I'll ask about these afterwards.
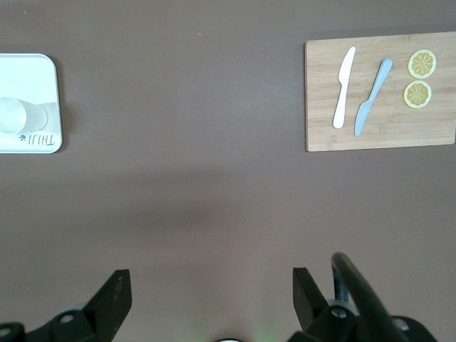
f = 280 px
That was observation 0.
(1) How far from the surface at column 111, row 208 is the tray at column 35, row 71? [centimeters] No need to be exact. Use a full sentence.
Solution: The 3D distance between the tray at column 35, row 71 and the surface at column 111, row 208 comes to 35 cm.
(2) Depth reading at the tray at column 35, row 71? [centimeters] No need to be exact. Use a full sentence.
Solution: The tray at column 35, row 71 appears at a camera distance of 61 cm.
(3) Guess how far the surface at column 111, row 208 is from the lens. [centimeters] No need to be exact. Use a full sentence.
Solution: The distance from the camera to the surface at column 111, row 208 is 66 cm.
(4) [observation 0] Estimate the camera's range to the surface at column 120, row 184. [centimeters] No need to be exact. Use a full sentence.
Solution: The range from the camera to the surface at column 120, row 184 is 65 cm.
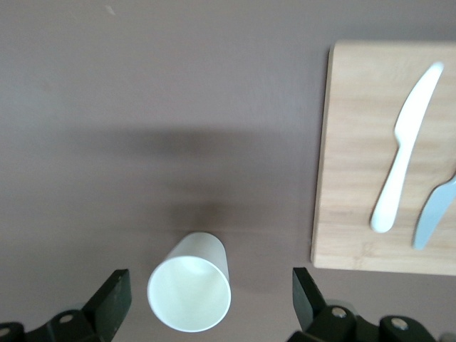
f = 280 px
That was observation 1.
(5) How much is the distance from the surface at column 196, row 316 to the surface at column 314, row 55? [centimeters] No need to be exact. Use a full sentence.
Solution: The surface at column 196, row 316 and the surface at column 314, row 55 are 29 cm apart.
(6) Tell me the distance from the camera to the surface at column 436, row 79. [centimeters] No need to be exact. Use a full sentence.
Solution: The range from the camera to the surface at column 436, row 79 is 27 cm.
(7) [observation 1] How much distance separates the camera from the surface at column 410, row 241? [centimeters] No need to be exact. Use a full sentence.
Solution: The z-distance from the camera to the surface at column 410, row 241 is 30 cm.
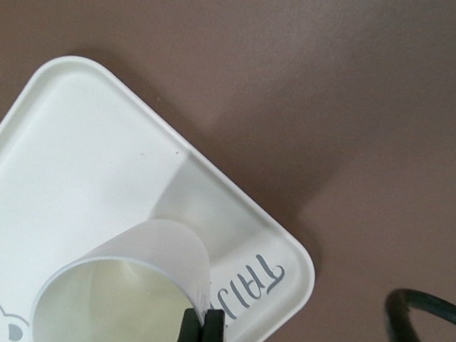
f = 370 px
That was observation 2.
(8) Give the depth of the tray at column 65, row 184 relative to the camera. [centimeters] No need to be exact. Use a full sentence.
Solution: The tray at column 65, row 184 has a depth from the camera of 24 cm.
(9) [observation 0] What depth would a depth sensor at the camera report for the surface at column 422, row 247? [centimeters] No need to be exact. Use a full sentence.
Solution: The surface at column 422, row 247 sits 67 cm from the camera.
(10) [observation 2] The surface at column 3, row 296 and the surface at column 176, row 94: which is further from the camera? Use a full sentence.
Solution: Of the surface at column 3, row 296 and the surface at column 176, row 94, the one sitting further away is the surface at column 3, row 296.
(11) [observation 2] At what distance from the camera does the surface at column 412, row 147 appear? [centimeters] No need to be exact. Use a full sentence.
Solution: The surface at column 412, row 147 sits 22 cm from the camera.
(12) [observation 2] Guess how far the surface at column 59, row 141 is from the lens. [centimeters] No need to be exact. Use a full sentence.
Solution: The z-distance from the camera to the surface at column 59, row 141 is 24 cm.
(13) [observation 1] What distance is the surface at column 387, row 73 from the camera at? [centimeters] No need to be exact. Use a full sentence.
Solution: Relative to the camera, the surface at column 387, row 73 sits at a depth of 27 cm.
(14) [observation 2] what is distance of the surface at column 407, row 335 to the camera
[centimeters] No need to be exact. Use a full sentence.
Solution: The distance from the camera to the surface at column 407, row 335 is 23 cm.
